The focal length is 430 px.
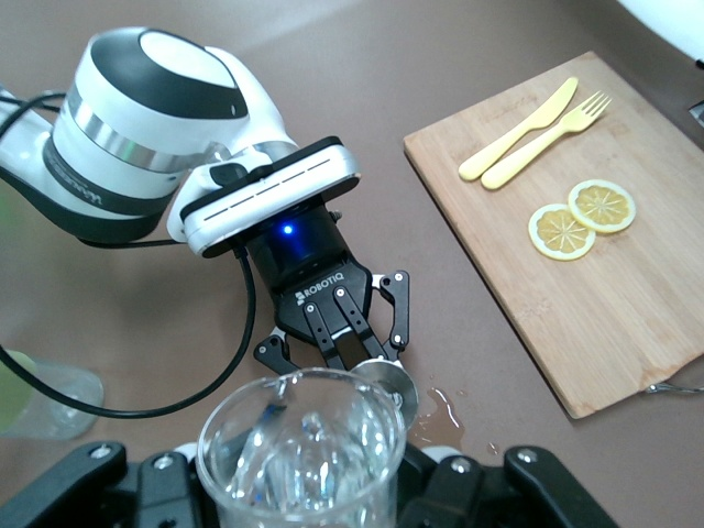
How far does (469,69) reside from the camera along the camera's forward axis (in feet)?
1.751

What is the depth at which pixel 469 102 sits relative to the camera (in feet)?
1.680

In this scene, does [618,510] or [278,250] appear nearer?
[278,250]

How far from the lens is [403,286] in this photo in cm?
31.3

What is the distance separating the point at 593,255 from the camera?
0.387 m

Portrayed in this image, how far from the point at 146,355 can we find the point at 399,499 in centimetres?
44.3

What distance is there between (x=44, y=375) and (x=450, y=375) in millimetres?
374

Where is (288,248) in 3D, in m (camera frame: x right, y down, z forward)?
(-0.044, -0.012, 0.286)

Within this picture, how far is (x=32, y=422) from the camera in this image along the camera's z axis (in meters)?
0.389

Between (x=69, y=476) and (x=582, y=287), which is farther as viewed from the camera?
(x=582, y=287)

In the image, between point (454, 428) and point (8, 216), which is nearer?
point (454, 428)

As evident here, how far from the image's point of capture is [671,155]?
413 millimetres

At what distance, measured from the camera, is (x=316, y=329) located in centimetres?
28.4

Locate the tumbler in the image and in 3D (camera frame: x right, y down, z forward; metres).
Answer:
(305, 457), at (-0.014, 0.054, 0.119)

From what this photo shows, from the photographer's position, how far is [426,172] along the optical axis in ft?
1.517

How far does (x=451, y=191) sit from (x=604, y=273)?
0.534 feet

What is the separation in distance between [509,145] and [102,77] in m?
0.370

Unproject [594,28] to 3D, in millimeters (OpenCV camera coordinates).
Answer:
(296, -294, 521)
